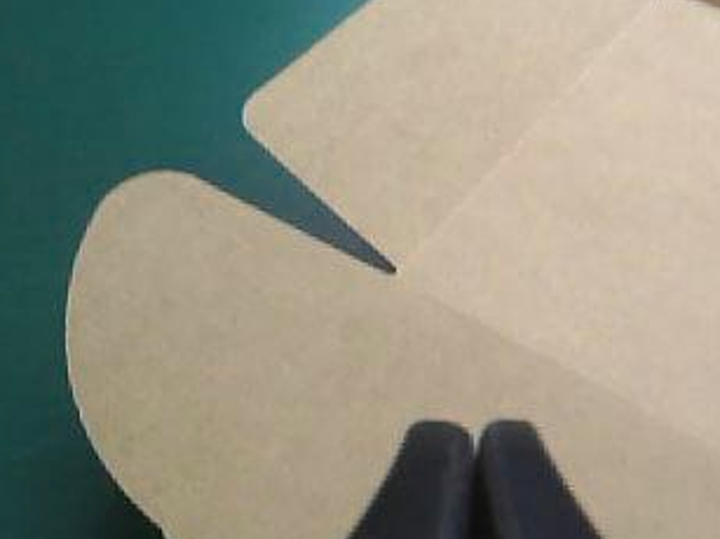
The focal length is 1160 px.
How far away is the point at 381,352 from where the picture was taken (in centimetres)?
34.2

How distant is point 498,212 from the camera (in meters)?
0.379

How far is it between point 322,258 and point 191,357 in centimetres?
5.0

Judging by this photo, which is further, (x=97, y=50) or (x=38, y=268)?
(x=97, y=50)

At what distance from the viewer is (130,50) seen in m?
0.581

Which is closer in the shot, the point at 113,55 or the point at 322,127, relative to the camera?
the point at 322,127

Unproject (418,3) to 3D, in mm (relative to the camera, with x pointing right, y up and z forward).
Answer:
(23, 107, 460)

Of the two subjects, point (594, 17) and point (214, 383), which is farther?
point (594, 17)

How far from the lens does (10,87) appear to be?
0.556 m

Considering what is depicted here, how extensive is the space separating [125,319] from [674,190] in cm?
18.1

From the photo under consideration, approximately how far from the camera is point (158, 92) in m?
0.555

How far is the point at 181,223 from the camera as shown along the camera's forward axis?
1.246 feet

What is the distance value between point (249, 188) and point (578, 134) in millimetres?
163

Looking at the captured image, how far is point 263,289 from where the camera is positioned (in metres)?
0.360

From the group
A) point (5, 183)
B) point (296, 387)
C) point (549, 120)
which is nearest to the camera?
point (296, 387)

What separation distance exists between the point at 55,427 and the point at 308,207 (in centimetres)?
13.9

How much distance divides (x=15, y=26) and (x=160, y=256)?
0.273 m

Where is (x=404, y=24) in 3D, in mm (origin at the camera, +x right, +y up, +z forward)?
(17, 97, 452)

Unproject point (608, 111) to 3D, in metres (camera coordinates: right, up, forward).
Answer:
(0.089, 0.057, 0.406)

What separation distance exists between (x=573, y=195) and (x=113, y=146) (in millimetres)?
232

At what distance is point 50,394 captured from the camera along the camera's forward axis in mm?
425

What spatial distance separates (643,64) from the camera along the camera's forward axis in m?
0.422

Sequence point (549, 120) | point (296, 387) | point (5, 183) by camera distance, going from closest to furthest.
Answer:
1. point (296, 387)
2. point (549, 120)
3. point (5, 183)
